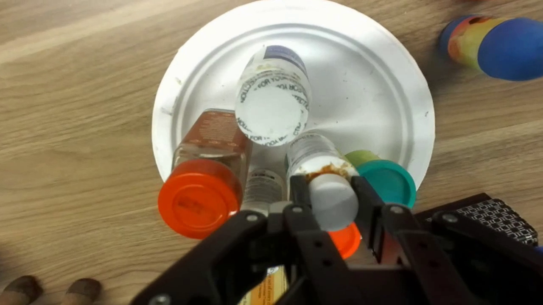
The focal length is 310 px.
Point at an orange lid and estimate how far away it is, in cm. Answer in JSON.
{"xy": [346, 241], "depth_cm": 23.7}
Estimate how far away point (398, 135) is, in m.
0.247
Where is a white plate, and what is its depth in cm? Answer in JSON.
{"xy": [390, 81], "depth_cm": 22.2}
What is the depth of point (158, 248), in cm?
31.9
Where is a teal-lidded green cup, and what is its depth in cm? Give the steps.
Location: (387, 181)
Edge pixels: (363, 150), (412, 206)
Span in the image = √((412 - 363)² + (206 - 150)²) = 74 px
Actual span ≈ 5.5 cm
Depth = focal length · actual span / span in the image = 310 · 5.5 / 74 = 23.0 cm
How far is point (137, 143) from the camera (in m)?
0.267
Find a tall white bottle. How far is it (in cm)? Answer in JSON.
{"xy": [312, 151], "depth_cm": 18.4}
